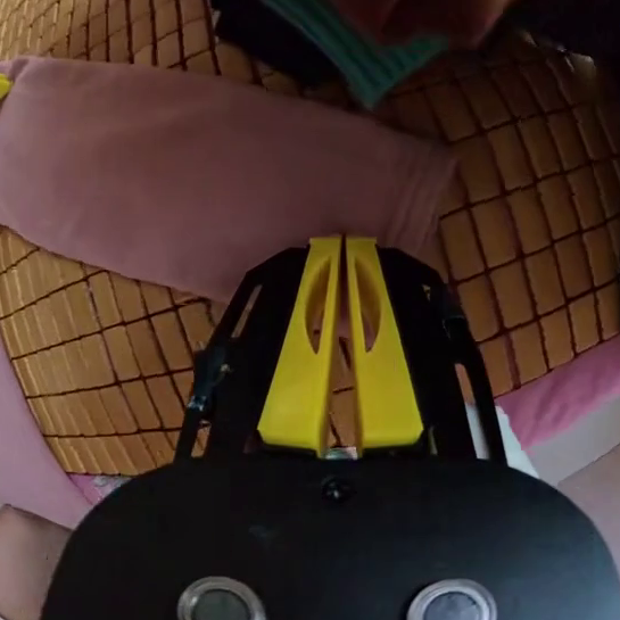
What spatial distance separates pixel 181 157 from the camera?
0.586 ft

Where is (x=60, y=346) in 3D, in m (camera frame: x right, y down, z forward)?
(-0.204, 0.039, 0.223)

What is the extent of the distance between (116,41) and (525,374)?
396mm

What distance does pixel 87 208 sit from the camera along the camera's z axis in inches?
7.68

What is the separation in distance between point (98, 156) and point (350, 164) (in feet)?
0.599

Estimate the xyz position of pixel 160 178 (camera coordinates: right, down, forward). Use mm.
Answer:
(-98, -80, 183)

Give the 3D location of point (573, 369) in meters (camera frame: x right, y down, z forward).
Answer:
(0.176, 0.050, 0.173)

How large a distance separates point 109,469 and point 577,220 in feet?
1.316

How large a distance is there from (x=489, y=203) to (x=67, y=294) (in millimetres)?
305

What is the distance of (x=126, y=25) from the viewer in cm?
17.1

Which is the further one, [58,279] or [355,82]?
[58,279]

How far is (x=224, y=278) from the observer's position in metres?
0.189

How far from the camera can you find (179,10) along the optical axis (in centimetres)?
16.4

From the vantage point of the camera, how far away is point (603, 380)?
0.172 metres

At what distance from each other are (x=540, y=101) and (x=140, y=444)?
1.231ft

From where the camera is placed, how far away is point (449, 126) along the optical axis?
6.05 inches

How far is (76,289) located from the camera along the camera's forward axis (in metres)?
0.212

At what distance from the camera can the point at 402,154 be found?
0.526 ft

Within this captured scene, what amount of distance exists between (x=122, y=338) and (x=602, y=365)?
34.2 cm

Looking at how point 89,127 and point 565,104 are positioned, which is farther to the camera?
point 89,127

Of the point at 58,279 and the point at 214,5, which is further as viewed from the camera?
the point at 58,279
